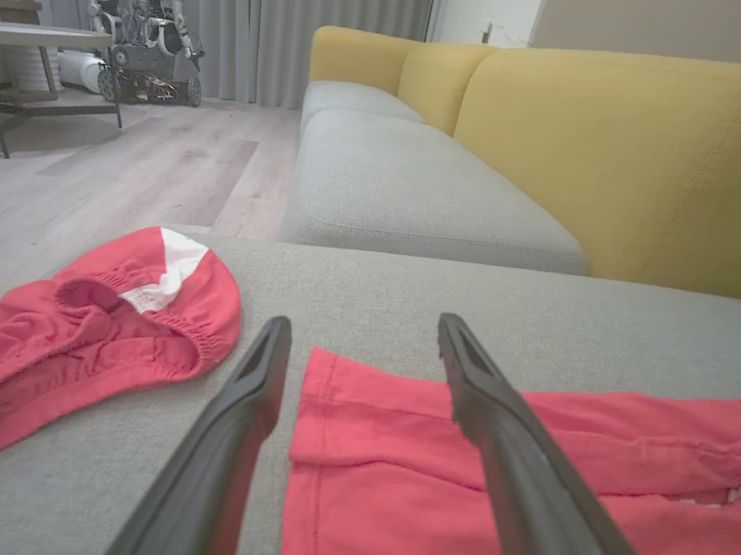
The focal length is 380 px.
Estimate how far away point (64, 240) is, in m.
1.041
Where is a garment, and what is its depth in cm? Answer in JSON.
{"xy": [123, 326], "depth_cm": 25.0}
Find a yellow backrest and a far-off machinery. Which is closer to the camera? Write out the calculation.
Yellow backrest: at (675, 153), depth ≈ 59.7 cm
Far-off machinery: at (143, 25), depth ≈ 266.1 cm
Compare the depths: 59.7 < 266.1
Closer to the camera: yellow backrest
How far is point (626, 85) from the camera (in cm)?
71.9
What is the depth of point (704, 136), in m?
0.562
